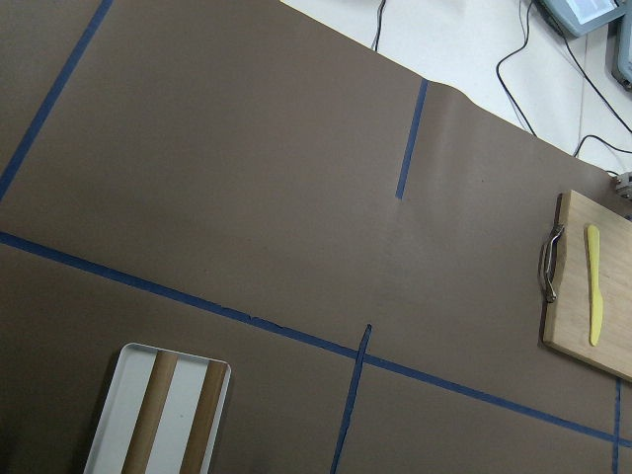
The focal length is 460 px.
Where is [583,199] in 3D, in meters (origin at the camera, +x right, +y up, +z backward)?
(0.401, 0.060, -0.690)

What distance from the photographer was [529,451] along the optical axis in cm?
57.0

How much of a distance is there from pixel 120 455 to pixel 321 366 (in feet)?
0.69

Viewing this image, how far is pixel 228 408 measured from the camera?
1.505 feet

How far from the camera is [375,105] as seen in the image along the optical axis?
0.61 meters

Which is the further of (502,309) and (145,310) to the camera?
(502,309)

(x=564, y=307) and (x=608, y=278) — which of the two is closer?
(x=564, y=307)

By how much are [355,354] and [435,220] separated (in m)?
0.21

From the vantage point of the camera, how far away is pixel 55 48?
1.578ft

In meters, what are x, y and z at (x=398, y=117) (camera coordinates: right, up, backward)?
(0.111, 0.166, -0.622)

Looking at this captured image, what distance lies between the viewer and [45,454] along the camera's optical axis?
15.61 inches

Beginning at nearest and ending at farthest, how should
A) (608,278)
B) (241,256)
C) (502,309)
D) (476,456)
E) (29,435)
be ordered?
(29,435), (241,256), (476,456), (502,309), (608,278)

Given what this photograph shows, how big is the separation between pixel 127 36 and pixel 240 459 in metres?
0.47

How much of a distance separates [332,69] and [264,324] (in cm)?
34.0

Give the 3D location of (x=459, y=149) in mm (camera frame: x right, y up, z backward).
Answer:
(201, 127, -646)

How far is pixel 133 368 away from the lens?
0.44 m

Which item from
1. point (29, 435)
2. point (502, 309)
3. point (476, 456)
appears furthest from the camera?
point (502, 309)

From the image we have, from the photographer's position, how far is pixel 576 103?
0.93 metres

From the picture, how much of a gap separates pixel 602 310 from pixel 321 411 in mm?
440

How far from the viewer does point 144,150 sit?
1.605 feet

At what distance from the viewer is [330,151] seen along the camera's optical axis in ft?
1.87

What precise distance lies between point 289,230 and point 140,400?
23.1 centimetres

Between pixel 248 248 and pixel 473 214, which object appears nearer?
pixel 248 248
